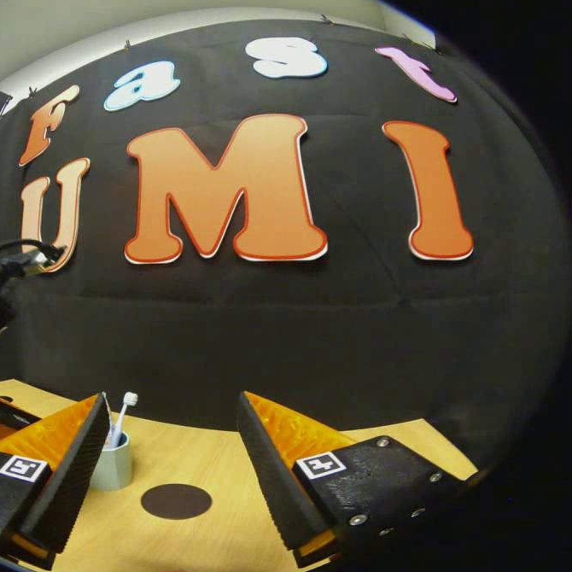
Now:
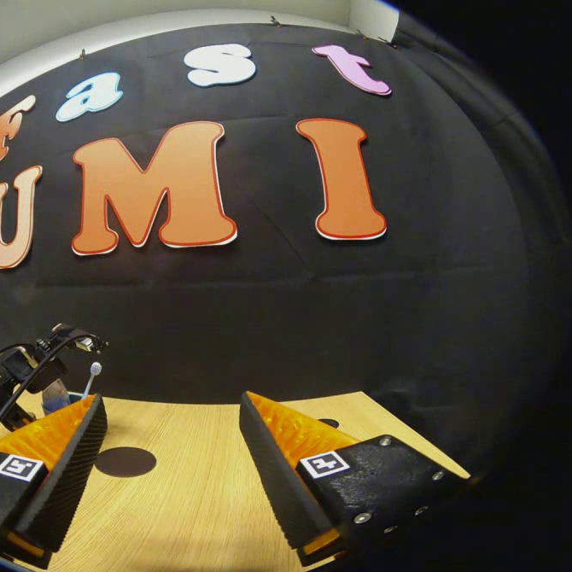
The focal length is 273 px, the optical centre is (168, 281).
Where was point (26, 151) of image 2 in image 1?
[70, 143]
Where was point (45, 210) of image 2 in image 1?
[93, 209]
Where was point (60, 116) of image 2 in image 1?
[108, 105]
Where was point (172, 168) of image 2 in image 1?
[249, 165]
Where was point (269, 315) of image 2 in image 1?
[353, 344]
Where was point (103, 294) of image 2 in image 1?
[161, 310]
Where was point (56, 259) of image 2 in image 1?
[105, 266]
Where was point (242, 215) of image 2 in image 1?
[333, 226]
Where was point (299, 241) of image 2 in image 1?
[391, 259]
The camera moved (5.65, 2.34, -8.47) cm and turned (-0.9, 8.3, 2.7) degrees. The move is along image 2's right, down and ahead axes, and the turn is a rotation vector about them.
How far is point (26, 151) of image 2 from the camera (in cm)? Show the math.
In image 1: (70, 143)
Lens distortion: too large to triangulate
Depth by eye ≈ 65.6 cm
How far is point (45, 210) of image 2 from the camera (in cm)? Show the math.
In image 1: (93, 209)
Lens distortion: too large to triangulate
Depth by eye ≈ 61.6 cm
